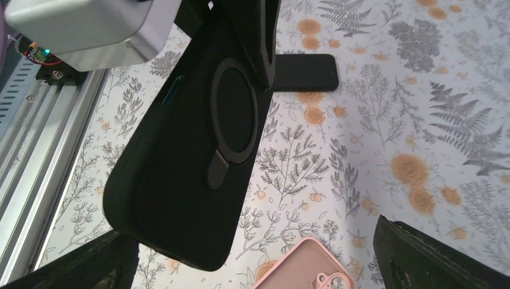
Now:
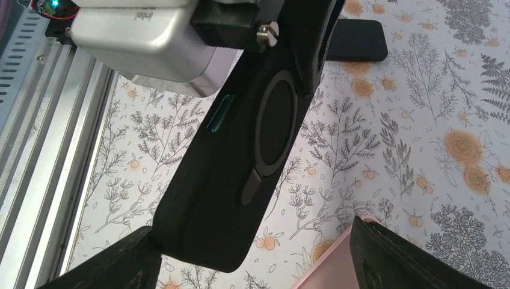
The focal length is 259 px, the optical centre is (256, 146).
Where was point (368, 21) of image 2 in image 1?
[322, 55]
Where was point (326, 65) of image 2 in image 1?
[282, 95]
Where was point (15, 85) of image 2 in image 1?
[5, 122]
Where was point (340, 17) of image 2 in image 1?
[298, 52]
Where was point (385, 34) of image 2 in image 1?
[338, 66]
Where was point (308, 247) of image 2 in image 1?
[253, 267]
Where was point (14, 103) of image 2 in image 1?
[2, 138]
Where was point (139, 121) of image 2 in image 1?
[109, 151]
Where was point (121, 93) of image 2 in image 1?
[96, 126]
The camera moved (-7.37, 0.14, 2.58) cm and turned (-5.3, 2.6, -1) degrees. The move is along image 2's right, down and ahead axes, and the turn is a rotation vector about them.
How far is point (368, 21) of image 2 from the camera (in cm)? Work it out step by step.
Match in image 1: (322, 55)
Lens distortion: small
Without the rotation = (322, 55) rotated by (5.3, -2.6, 1) degrees = (314, 29)
Parallax in x = 314 - 368 = -54 px
Pixels from centre = 314 - 256 = 58 px
Depth = (focal length × move right - pixels from centre × move ahead) / parallax = (259 × (-7.37) - 58 × 2.58) / (-54) = (-1908.83 - 149.64) / (-54) = -2058.47 / (-54) = 38.1 cm
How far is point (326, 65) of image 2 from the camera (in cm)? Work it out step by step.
Match in image 1: (282, 95)
Lens distortion: small
Without the rotation = (282, 95) rotated by (5.3, -2.6, 1) degrees = (272, 70)
Parallax in x = 272 - 326 = -54 px
Pixels from centre = 272 - 256 = 16 px
Depth = (focal length × move right - pixels from centre × move ahead) / parallax = (259 × (-7.37) - 16 × 2.58) / (-54) = (-1908.83 - 41.28) / (-54) = -1950.11 / (-54) = 36.1 cm
